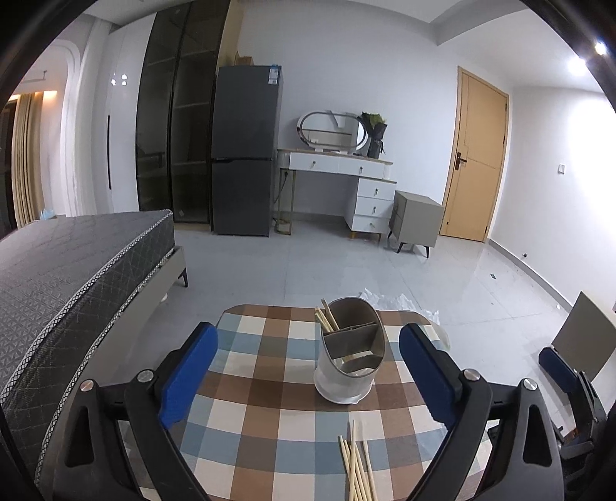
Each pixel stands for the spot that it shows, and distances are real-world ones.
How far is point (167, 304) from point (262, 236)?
105.4 cm

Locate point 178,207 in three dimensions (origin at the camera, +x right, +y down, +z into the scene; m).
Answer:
(-1.158, -0.502, 1.870)

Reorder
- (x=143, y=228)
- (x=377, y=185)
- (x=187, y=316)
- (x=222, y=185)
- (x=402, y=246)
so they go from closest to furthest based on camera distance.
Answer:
(x=143, y=228) < (x=187, y=316) < (x=222, y=185) < (x=377, y=185) < (x=402, y=246)

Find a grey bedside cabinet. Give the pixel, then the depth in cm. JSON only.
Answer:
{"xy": [415, 221], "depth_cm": 177.6}

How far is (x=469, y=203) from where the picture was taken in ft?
7.811

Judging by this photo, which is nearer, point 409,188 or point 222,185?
point 222,185

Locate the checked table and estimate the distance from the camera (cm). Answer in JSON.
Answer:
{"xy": [246, 389], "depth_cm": 40.3}

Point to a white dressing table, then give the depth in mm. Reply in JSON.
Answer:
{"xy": [348, 170], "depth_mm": 1766}

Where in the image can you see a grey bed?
(69, 277)

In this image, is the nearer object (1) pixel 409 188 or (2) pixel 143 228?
(2) pixel 143 228

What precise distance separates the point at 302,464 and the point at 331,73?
8.481ft

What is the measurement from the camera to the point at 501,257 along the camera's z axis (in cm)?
224.3

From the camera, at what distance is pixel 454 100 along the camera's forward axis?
1.792 metres

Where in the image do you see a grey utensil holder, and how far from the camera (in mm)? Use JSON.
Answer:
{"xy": [349, 350], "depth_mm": 397}

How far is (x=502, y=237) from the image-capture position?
2.346 metres

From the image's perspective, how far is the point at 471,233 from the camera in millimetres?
2576

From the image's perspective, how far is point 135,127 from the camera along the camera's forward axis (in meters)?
1.463

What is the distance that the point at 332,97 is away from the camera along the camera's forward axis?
1.848m

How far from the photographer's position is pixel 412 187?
2.284 meters

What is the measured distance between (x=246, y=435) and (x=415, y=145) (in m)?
2.625

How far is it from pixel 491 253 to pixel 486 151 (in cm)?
127.0

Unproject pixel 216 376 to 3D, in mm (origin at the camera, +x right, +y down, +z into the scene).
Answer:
(-183, 229, 418)

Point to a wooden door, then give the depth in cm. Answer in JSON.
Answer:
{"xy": [477, 154], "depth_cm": 208.7}
